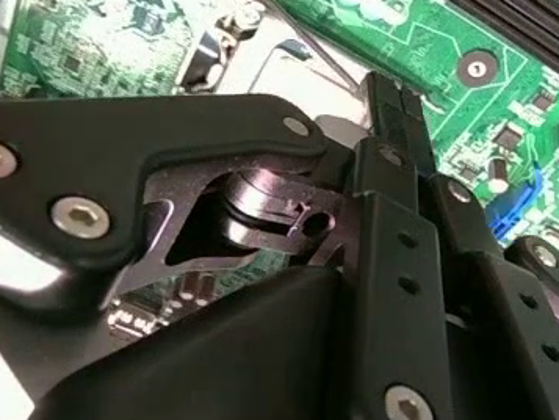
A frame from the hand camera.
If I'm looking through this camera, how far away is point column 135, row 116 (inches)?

3.9 inches, roughly.

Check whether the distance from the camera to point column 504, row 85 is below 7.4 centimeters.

No.

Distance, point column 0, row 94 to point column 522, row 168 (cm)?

About 17.1 centimeters.

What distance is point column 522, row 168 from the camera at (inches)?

The camera is 7.8 inches from point column 522, row 168.

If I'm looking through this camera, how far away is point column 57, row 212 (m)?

Roughly 0.077 meters from the viewpoint.

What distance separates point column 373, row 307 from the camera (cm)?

The depth is 8.1 centimeters.

